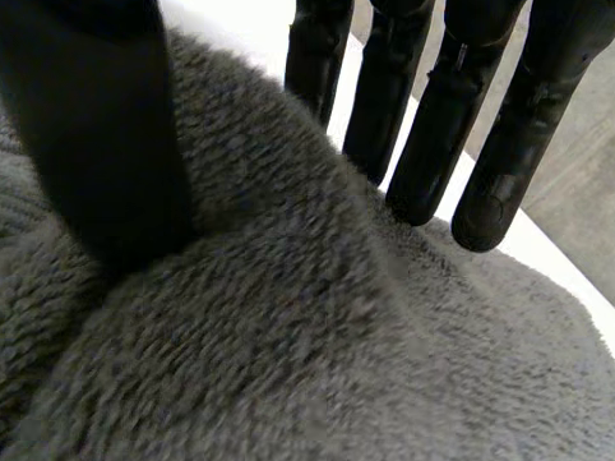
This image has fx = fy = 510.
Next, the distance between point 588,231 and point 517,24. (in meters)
0.253 meters
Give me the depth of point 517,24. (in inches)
23.0 inches
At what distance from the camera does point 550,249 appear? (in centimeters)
53.1 centimeters
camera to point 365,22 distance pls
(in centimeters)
71.4 centimeters
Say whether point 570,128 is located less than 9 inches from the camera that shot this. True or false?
false
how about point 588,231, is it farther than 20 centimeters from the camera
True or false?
true
